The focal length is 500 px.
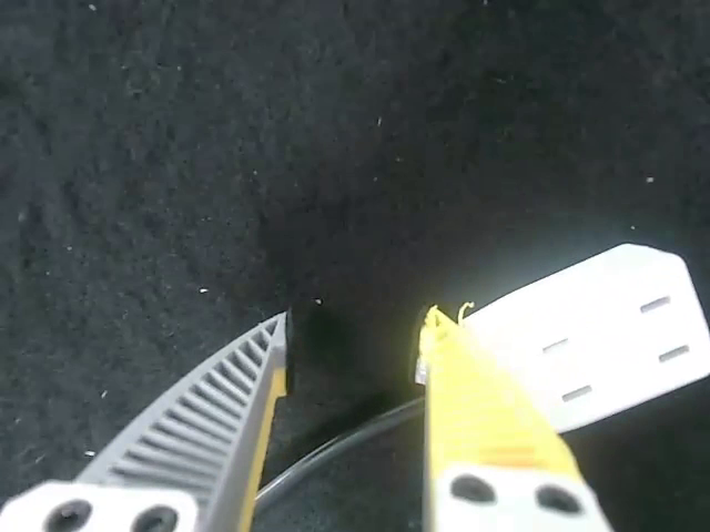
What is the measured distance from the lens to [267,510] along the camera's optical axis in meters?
0.138

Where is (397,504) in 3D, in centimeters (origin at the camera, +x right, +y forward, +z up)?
(1.5, 13.8, -6.7)

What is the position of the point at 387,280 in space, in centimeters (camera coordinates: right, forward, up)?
(1.2, 13.2, -0.6)

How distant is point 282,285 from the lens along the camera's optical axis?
13.2cm

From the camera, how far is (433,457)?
79 millimetres

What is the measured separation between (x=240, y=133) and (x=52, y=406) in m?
0.087

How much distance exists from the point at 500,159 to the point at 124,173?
0.096 meters

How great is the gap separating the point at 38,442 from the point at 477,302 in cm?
12.2

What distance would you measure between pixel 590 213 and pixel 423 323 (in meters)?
0.052

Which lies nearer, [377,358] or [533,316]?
[533,316]

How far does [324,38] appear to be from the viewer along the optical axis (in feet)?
0.412

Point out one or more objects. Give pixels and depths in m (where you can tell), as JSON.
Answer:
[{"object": "thin black cable", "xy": [334, 449]}, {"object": "socket block", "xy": [599, 345], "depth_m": 0.103}]

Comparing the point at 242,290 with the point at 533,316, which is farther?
the point at 242,290

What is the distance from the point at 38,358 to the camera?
0.132 m

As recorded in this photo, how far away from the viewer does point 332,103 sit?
0.418 feet

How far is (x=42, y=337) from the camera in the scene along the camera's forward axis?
0.132 metres

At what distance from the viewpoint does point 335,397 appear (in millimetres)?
135
